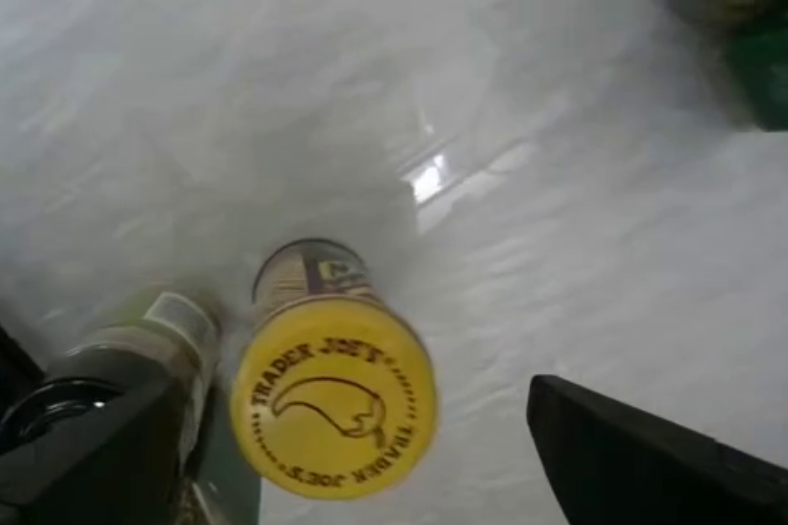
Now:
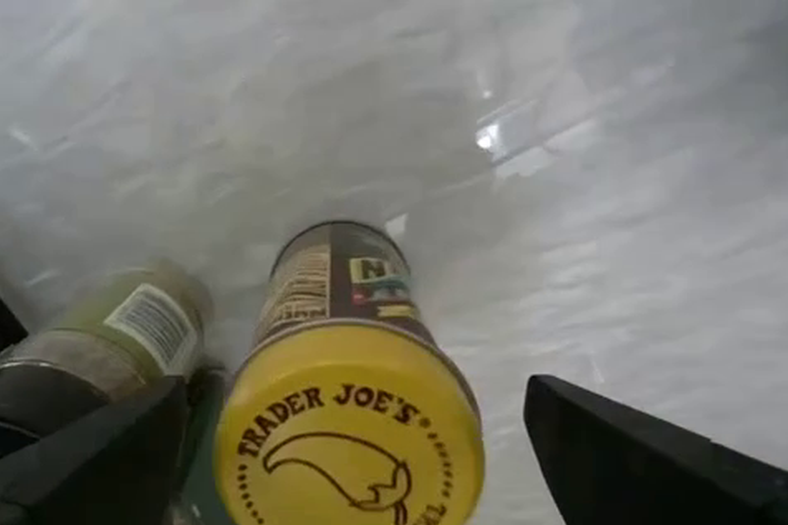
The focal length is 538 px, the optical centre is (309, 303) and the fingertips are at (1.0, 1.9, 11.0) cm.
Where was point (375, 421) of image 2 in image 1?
[351, 363]
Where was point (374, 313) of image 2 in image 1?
[342, 293]
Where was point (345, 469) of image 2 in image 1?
[333, 405]
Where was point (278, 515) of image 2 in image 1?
[287, 452]
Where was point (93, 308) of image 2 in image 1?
[127, 312]
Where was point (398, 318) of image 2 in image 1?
[361, 294]
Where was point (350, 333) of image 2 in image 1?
[325, 304]
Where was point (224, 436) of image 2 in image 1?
[240, 391]
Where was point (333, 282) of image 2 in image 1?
[308, 278]
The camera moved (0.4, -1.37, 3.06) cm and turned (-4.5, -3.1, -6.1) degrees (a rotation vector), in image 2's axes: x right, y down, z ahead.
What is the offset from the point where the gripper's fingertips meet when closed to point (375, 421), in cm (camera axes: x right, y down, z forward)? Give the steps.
Same point in image 1: (351, 363)
Lens distortion: small
Corrected for the turn = (351, 363) rotated by (4.5, 3.1, 6.1) degrees = (376, 326)
Shift in y = 326 - 421 = -95 px
Pixels from centre = 326 - 303 = 23 px
Depth = (focal length · move down - pixels from centre · move ahead) / shift = (538 · (-1.37) - 23 · 3.06) / (-95) = (-737.06 - 70.38) / (-95) = -807.44 / (-95) = 8.5 cm
Right of the camera = (x - centre x) · depth / focal length = (375 - 309) · 8.5 / 538 = 1.0 cm
Down from the camera = (y - centre y) · depth / focal length = (421 - 303) · 8.5 / 538 = 1.9 cm
From the fingertips = (right, down, depth) - fingertips = (1.0, 1.9, 8.5) - (1.0, 1.9, 11.0) = (0.0, 0.0, -2.5) cm
If I closed now, would that point be between the fingertips? yes
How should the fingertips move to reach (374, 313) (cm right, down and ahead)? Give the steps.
Same point in image 1: (342, 293)
Lens distortion: small
Corrected for the turn = (342, 293) rotated by (4.5, 3.1, 6.1) degrees = (375, 256)
Shift in y = 256 - 313 = -57 px
Pixels from centre = 256 - 303 = -47 px
Depth = (focal length · move down - pixels from centre · move ahead) / shift = (538 · (-1.37) - (-47) · 3.06) / (-57) = (-737.06 - (-143.82)) / (-57) = -593.24 / (-57) = 10.4 cm
Right of the camera = (x - centre x) · depth / focal length = (374 - 309) · 10.4 / 538 = 1.3 cm
Down from the camera = (y - centre y) · depth / focal length = (313 - 303) · 10.4 / 538 = 0.2 cm
From the fingertips = (right, down, depth) - fingertips = (1.3, 0.2, 10.4) - (1.0, 1.9, 11.0) = (0.3, -1.7, -0.6) cm
If I closed now, would that point be between the fingertips? maybe
